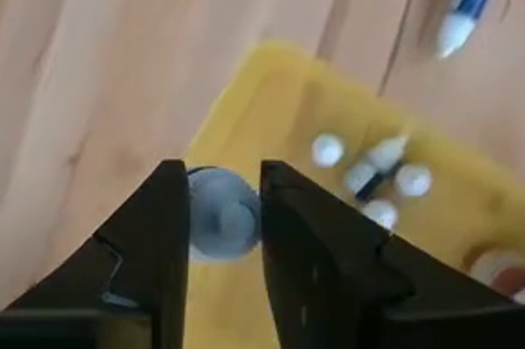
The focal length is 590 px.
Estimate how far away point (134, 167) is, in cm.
40.3
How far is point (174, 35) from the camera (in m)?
0.40
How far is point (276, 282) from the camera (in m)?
0.10
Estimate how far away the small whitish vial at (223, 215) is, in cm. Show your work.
Physical size ≈ 1.6 cm
Edges: (223, 169), (223, 261)
Apparent size = 261 − 169 = 92 px
Distance from the camera = focal length × physical size / apparent size = 590 × 1.6 / 92 = 10.3 cm
